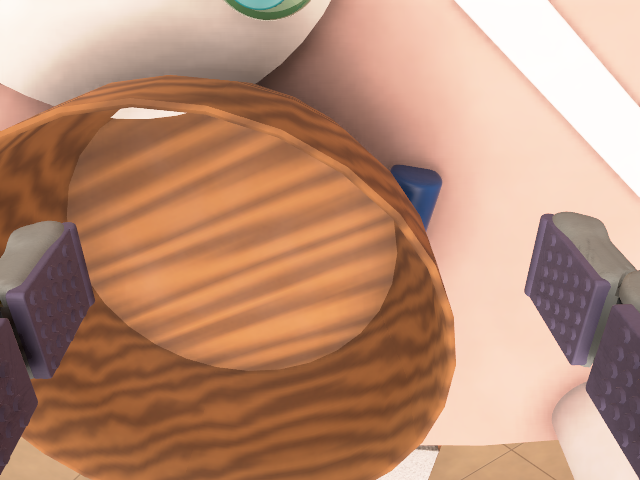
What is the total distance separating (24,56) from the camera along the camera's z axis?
12.94 inches

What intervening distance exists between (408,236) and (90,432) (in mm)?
279

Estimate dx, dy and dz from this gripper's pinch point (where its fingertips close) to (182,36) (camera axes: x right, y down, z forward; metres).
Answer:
(-0.074, -0.116, 0.181)

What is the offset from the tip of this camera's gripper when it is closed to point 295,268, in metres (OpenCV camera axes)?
(-0.015, 0.016, 0.271)

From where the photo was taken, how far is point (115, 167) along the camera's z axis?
0.38 m

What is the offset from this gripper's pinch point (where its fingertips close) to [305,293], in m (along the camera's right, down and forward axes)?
(-0.008, 0.035, 0.282)

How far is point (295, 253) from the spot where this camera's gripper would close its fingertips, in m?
0.26

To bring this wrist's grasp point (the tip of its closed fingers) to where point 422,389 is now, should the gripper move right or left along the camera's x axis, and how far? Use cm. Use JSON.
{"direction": "right", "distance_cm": 6.3}

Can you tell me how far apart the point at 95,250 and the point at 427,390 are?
0.25 metres

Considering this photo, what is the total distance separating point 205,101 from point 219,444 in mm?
282

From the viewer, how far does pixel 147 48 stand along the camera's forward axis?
1.067 feet

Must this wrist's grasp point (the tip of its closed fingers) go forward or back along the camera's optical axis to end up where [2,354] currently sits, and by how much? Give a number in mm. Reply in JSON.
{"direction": "back", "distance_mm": 40}

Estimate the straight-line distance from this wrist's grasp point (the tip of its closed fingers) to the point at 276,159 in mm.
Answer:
235

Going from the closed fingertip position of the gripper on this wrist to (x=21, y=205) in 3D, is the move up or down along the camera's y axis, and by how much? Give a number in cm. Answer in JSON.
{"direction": "up", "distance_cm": 2.5}

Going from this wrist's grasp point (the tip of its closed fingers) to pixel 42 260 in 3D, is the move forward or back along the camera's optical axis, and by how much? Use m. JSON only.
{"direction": "back", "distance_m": 0.022}

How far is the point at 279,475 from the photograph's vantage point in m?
0.41

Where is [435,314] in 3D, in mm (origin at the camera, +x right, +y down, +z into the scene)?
(67, 43, 336)

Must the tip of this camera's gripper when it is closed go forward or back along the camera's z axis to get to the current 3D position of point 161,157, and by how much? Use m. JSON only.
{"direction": "forward", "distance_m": 0.234}

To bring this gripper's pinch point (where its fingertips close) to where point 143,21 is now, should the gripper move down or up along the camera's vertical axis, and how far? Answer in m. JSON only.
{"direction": "up", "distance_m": 0.123}

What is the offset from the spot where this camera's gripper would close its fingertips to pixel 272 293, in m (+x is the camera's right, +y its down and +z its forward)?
(-0.033, 0.035, 0.285)
